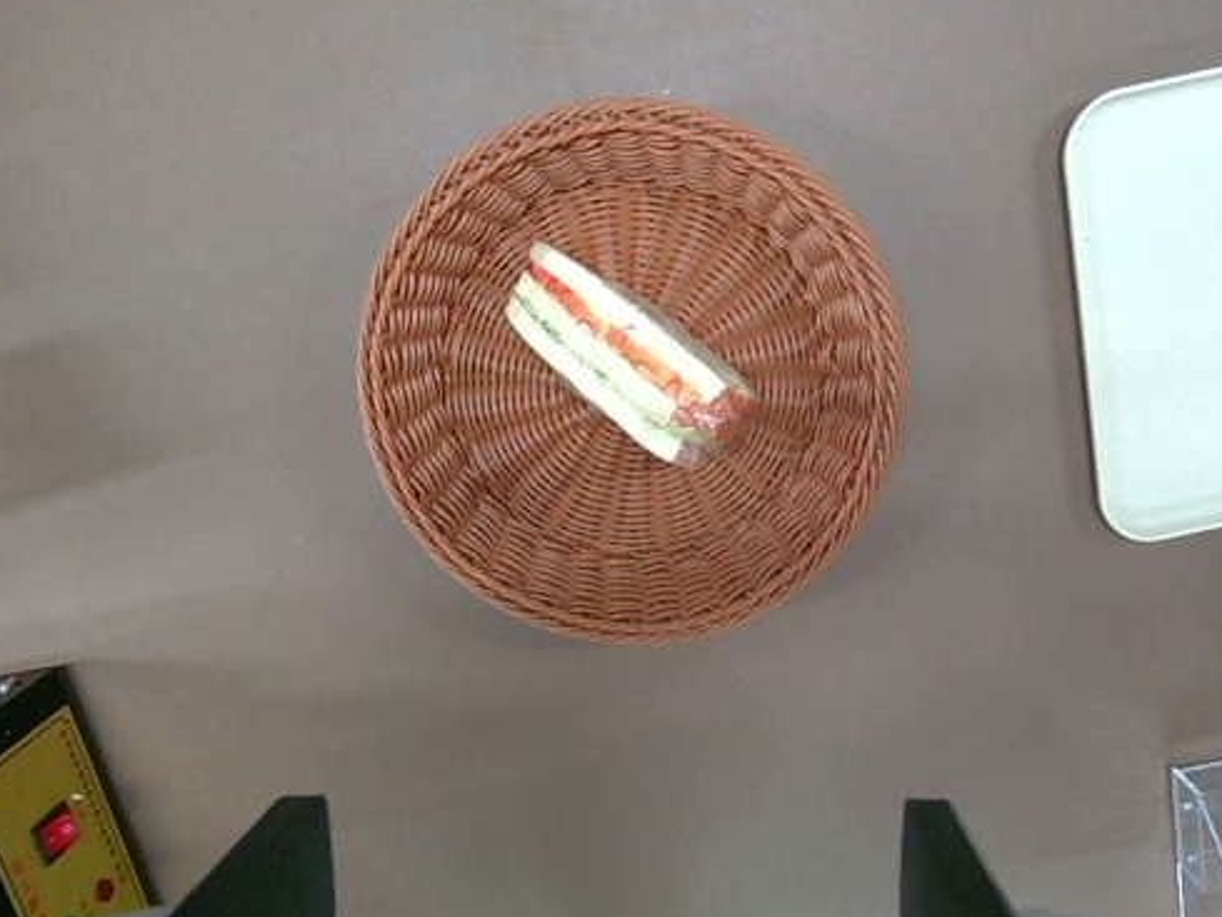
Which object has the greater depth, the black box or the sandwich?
The black box.
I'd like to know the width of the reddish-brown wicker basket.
11.4 in.
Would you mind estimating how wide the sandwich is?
2.2 in.
